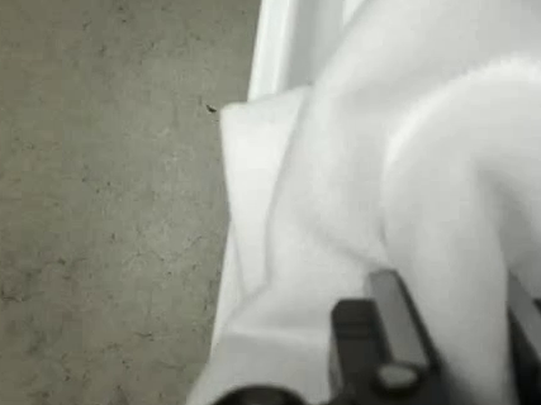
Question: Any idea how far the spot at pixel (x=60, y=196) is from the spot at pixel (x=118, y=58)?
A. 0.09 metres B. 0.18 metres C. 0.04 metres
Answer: B.

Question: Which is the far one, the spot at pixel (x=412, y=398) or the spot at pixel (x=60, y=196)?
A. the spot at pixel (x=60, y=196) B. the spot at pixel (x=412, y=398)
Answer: A.

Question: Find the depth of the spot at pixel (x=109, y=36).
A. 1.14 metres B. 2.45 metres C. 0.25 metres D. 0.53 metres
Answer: A.

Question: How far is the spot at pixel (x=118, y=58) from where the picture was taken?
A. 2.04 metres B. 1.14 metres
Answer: B.

